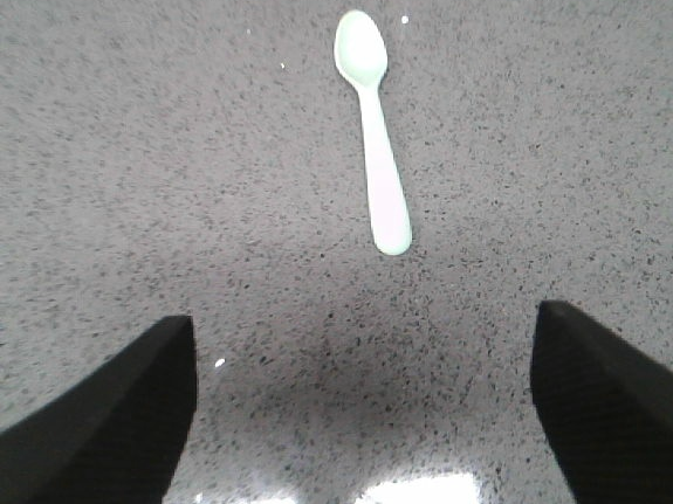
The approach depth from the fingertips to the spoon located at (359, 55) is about 26 cm.
